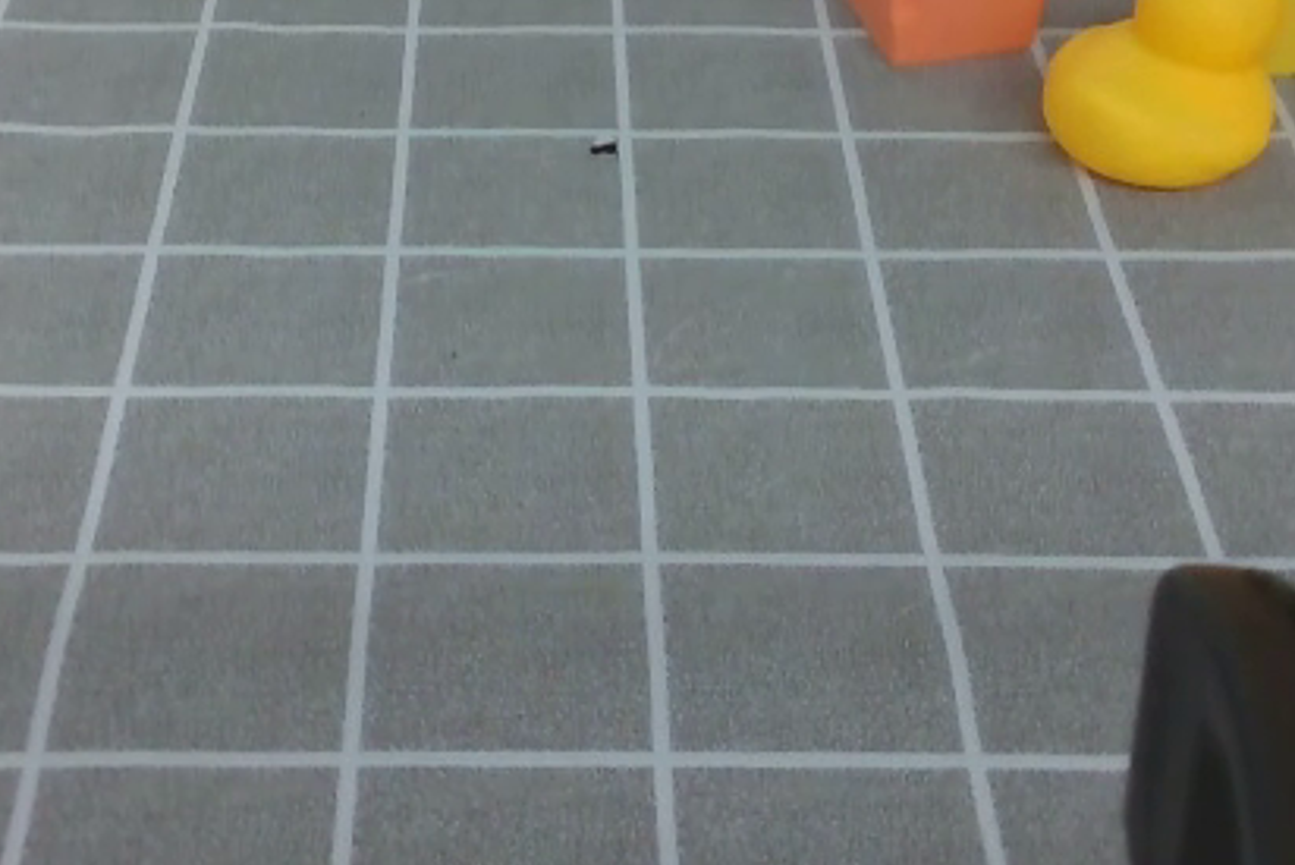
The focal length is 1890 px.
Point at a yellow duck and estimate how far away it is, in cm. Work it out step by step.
Location: (1158, 102)
Edges: (1058, 51), (1264, 73)
Size in pixels = sqrt((1264 - 1058)^2 + (73 - 51)^2) = 207 px
Actual size ≈ 4.3 cm
Distance = focal length * actual size / size in pixels = 1890 * 4.3 / 207 = 39.3 cm
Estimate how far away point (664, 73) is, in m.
0.44
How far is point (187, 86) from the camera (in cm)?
43.9
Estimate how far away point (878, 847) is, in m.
0.29
